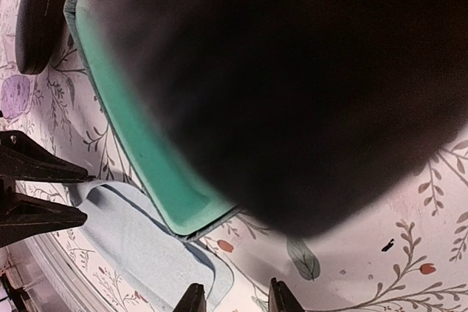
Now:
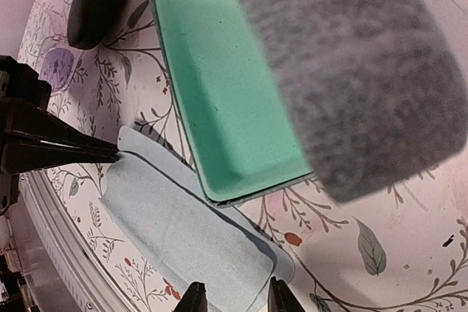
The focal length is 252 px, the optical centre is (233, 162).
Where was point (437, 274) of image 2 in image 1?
[379, 279]
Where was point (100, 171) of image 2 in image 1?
[65, 189]
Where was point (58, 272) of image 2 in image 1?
[52, 284]
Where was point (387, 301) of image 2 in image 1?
[328, 304]
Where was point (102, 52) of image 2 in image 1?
[51, 73]
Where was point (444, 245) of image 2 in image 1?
[383, 249]
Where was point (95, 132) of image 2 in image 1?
[56, 152]
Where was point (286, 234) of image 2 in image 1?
[218, 241]
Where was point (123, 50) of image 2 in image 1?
[67, 71]
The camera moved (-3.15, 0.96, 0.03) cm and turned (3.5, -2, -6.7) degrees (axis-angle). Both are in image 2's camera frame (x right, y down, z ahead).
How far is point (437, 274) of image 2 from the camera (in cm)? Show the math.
In image 1: (379, 279)
Lens distortion: too large to triangulate
Estimated depth ≈ 7.4 cm
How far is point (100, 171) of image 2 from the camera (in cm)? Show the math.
In image 1: (65, 189)
Lens distortion: too large to triangulate
Estimated depth ≈ 18.6 cm
